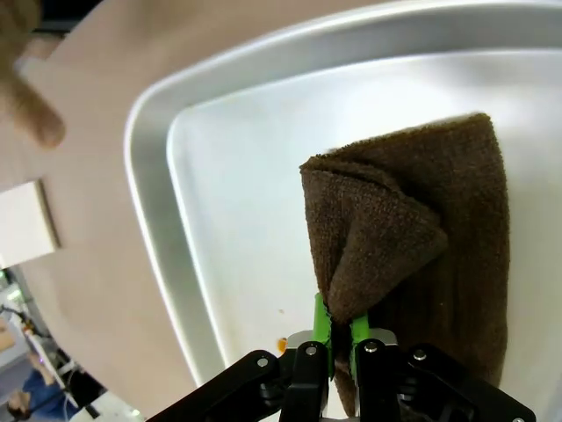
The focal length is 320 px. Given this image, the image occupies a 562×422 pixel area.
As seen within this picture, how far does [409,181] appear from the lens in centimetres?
11.6

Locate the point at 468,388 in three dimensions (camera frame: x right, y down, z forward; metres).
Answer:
(0.054, 0.047, 0.070)

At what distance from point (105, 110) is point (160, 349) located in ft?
0.799

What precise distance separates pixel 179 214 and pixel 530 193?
205 mm

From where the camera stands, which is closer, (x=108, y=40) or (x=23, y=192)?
(x=108, y=40)

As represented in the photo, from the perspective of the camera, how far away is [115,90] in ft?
0.711

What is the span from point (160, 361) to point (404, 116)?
339mm

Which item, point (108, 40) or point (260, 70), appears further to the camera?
point (108, 40)

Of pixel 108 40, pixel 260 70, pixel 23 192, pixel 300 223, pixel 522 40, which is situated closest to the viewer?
pixel 522 40

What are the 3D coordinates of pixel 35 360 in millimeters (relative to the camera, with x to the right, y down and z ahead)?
(-1952, 1127, 1891)

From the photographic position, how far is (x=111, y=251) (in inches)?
11.58

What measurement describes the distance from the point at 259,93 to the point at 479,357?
0.571 ft

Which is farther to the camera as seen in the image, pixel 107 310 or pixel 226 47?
pixel 107 310

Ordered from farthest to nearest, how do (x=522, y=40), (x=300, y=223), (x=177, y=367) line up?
(x=177, y=367) > (x=300, y=223) > (x=522, y=40)

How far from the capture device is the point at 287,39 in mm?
119

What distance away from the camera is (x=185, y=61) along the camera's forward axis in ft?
0.571

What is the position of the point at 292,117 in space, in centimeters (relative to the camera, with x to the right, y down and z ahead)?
(0.8, -5.1, 15.2)

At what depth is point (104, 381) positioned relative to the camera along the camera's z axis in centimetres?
53.5

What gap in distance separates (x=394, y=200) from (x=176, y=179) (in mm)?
149

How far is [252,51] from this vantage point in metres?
0.128

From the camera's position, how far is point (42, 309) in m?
0.653

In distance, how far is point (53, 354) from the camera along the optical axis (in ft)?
5.857

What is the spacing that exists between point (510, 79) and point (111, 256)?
0.345 meters
